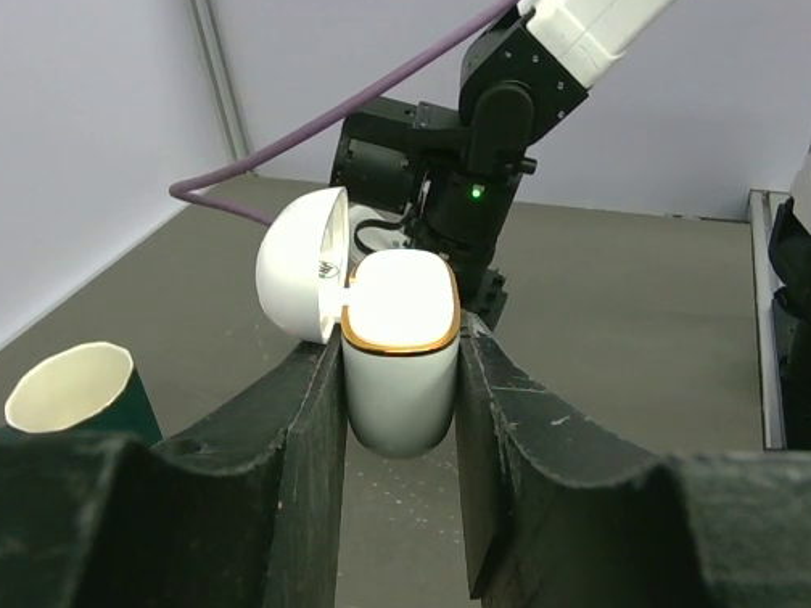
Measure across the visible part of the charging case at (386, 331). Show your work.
Actual span ≈ 5.3 cm
Edge pixels: (293, 203), (451, 419)
Span in pixels = sqrt((451 - 293)^2 + (419 - 203)^2) = 268 px
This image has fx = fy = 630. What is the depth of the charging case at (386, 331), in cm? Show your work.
Distance = focal length * actual span / span in pixels = 630 * 5.3 / 268 = 12.5 cm
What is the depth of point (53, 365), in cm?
44.6
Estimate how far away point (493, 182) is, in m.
0.394
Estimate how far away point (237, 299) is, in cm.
67.6
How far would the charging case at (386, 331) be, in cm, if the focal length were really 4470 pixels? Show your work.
Distance = focal length * actual span / span in pixels = 4470 * 5.3 / 268 = 88.4 cm
